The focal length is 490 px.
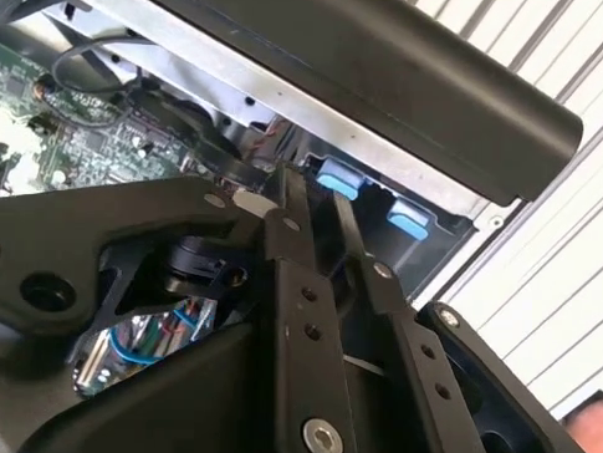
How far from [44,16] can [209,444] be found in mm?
326

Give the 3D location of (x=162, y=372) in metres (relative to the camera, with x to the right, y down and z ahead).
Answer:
(-0.021, 0.022, 0.073)

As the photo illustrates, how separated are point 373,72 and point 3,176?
1.011 feet

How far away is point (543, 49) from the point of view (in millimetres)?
301

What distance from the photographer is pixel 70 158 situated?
1.113 ft

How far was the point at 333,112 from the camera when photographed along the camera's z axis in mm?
161

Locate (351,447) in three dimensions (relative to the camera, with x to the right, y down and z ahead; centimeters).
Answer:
(0.7, 3.0, 6.8)

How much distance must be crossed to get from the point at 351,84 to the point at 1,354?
124 mm

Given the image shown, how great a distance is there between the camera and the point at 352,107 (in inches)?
6.28

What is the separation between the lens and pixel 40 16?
0.305 metres

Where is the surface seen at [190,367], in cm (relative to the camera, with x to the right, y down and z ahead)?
(-1.7, 2.2, 7.6)

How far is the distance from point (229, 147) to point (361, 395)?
260 millimetres

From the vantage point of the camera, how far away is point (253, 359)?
0.274 ft

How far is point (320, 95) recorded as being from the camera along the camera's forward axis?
158 millimetres

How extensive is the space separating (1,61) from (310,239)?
0.295m

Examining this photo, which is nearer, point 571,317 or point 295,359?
point 295,359

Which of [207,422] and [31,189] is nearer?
[207,422]

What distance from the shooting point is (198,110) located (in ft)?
1.041

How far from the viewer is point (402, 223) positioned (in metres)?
0.189

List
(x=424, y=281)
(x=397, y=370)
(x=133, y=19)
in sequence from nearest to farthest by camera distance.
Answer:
(x=397, y=370)
(x=133, y=19)
(x=424, y=281)

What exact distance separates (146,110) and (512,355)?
13.84 inches

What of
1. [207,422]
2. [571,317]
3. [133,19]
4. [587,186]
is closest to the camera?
[207,422]

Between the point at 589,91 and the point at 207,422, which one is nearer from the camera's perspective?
the point at 207,422
